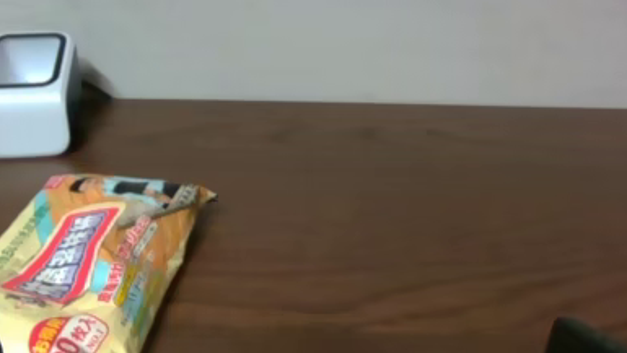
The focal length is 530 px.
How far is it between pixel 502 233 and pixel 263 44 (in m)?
0.316

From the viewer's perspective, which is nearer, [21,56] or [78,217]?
[78,217]

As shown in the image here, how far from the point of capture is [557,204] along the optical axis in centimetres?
45.2

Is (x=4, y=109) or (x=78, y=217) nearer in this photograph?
(x=78, y=217)

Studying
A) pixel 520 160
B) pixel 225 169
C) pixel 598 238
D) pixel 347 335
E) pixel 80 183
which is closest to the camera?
pixel 347 335

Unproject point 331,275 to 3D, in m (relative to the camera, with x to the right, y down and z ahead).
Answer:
(0.011, 0.067, 0.359)

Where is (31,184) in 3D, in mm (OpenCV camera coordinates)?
(-243, 7, 434)

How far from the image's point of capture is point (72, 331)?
0.250m

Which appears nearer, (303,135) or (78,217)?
(78,217)

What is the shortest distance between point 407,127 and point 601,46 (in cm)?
23.1

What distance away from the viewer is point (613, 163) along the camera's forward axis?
0.517 metres

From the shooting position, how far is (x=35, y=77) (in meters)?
0.464

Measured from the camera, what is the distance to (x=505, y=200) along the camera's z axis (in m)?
0.450

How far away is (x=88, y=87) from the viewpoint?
588mm

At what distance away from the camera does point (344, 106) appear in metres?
0.603

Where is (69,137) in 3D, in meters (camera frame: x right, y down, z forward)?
(-0.225, -0.036, 0.467)

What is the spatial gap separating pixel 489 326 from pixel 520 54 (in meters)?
0.367

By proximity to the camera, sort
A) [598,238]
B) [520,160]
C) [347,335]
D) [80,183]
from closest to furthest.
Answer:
[347,335] → [80,183] → [598,238] → [520,160]

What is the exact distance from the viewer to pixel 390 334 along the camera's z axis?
1.042 ft

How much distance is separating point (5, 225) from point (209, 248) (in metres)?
0.161

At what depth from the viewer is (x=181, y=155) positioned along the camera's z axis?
0.489 metres

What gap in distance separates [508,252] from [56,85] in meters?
0.399

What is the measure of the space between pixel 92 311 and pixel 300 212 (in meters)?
0.192
